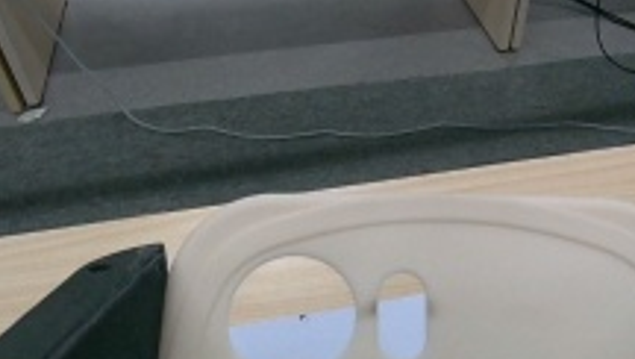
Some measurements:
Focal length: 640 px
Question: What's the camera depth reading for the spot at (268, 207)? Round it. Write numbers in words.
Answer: nine centimetres

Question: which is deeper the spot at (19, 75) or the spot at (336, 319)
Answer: the spot at (19, 75)

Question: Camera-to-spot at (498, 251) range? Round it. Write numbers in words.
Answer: nine centimetres

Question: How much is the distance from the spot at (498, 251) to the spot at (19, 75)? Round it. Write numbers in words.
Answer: one hundred sixty-eight centimetres

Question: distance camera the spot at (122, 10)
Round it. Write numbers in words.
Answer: one hundred ninety-nine centimetres

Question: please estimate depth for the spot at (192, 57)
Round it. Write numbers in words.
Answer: one hundred seventy-six centimetres

